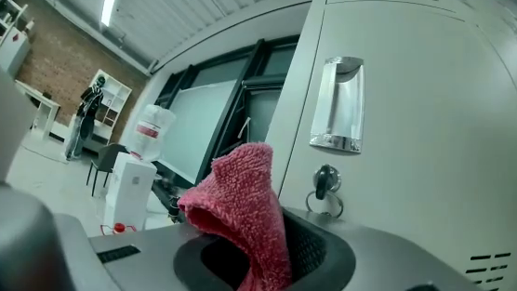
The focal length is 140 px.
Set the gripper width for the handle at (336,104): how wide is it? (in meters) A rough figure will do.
0.04 m.

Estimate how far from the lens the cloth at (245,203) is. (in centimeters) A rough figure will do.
5 cm.

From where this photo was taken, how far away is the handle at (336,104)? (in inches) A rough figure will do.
5 in.

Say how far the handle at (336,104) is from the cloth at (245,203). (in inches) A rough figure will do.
5 in.

